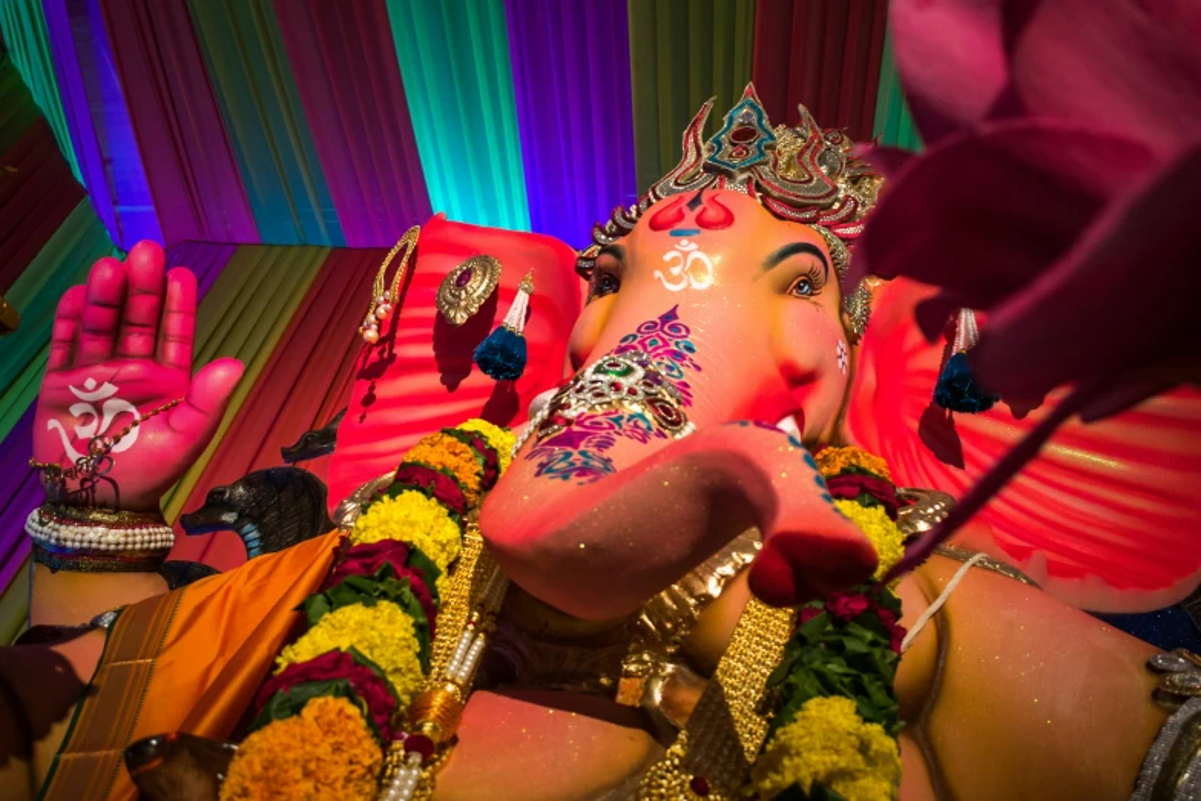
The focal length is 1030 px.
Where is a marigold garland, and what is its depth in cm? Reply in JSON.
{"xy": [370, 640], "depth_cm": 117.0}
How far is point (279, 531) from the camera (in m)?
1.902
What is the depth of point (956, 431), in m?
1.544
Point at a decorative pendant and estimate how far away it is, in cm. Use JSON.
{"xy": [508, 339], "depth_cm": 159.3}
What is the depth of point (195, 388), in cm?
161.8
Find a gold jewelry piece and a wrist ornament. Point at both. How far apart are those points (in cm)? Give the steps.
Gold jewelry piece: at (724, 717), depth ≈ 120.0 cm
Wrist ornament: at (98, 539), depth ≈ 154.8 cm
Difference across the image ≈ 91.3 cm
Depth difference = 154.8 - 120.0 = 34.8 cm
Straight-line distance = √(difference across the image² + depth difference²) = √(91.3² + 34.8²) = 97.7 cm
